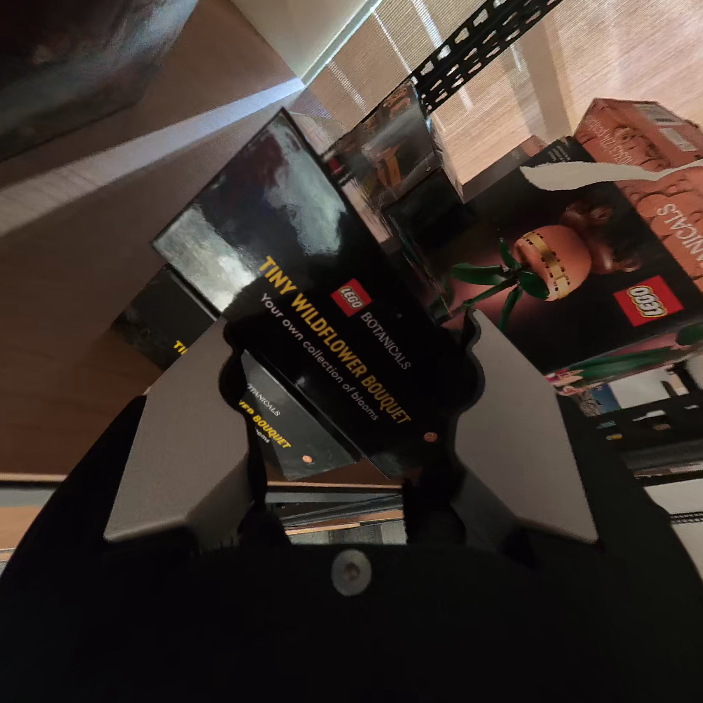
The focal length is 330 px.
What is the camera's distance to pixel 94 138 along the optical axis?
0.20 metres

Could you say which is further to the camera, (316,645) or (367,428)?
(367,428)

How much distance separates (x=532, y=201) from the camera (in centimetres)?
26.7

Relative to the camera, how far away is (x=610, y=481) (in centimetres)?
6.6

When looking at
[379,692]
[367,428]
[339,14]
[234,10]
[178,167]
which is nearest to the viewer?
[379,692]

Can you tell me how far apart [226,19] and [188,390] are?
0.54m

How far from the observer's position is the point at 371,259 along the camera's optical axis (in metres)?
0.10

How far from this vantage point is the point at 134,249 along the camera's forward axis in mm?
194

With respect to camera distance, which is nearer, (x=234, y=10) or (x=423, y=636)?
(x=423, y=636)

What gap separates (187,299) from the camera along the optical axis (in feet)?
0.46

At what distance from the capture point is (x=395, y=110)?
0.43 meters

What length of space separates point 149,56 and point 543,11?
1.893 ft

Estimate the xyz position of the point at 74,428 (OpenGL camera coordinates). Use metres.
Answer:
(-0.117, -0.032, -0.142)

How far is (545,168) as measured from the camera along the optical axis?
0.625ft

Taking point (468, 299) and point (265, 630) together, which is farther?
point (468, 299)

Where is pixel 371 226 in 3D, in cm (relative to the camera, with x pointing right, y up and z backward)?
(0.6, 4.0, -10.3)

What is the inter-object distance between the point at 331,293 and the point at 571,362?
7.41 inches

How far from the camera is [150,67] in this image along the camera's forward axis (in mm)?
207

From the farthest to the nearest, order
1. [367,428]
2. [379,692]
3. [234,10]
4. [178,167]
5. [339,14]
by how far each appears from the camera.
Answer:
1. [339,14]
2. [234,10]
3. [178,167]
4. [367,428]
5. [379,692]

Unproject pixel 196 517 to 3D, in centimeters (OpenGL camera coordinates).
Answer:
(-2.8, -3.0, -6.2)

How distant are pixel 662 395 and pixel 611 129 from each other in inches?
42.68

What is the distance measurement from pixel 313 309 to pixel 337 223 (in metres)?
0.03

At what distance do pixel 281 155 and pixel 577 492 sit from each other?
108mm
